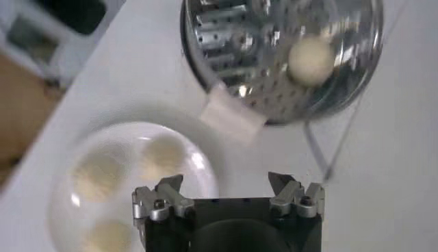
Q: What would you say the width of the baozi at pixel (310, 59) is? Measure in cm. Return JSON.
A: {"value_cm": 6.7}
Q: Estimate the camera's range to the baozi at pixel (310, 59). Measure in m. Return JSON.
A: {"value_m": 0.342}
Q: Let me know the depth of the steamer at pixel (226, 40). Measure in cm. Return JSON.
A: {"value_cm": 35.4}
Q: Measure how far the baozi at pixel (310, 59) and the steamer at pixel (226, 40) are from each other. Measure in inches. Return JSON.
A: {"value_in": 5.2}
